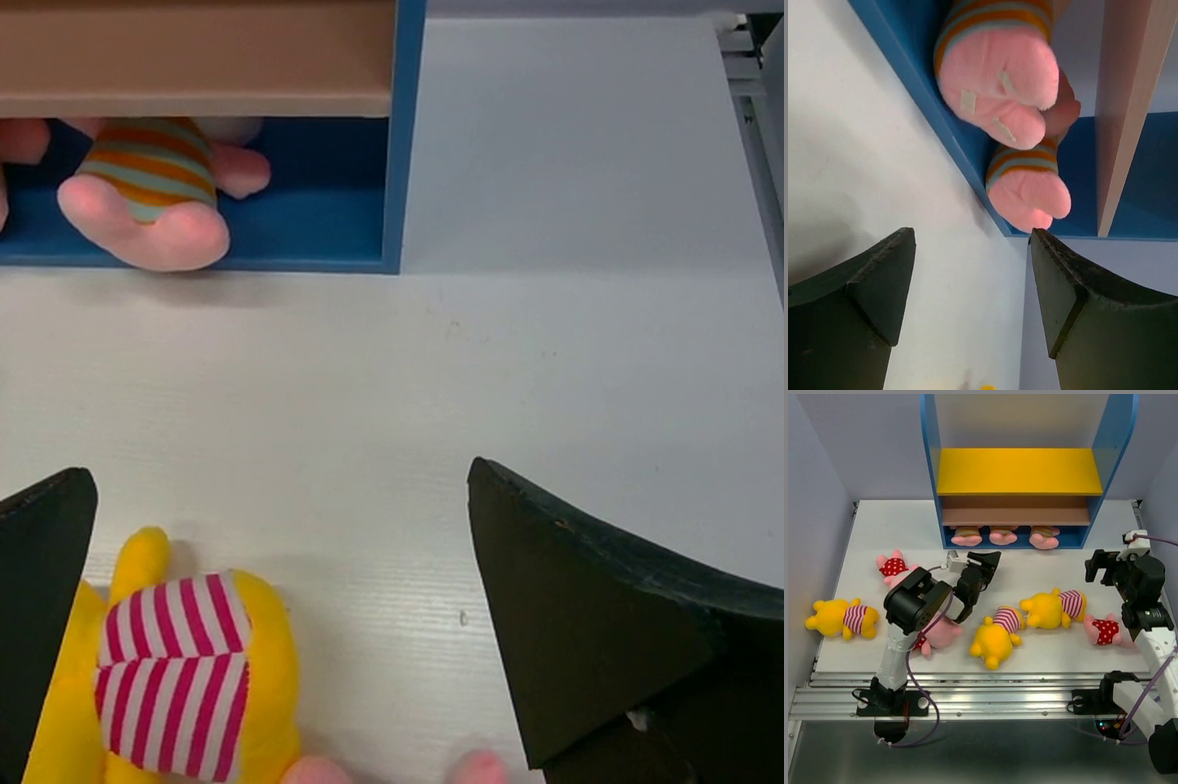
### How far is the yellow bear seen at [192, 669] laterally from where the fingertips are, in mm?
38 millimeters left

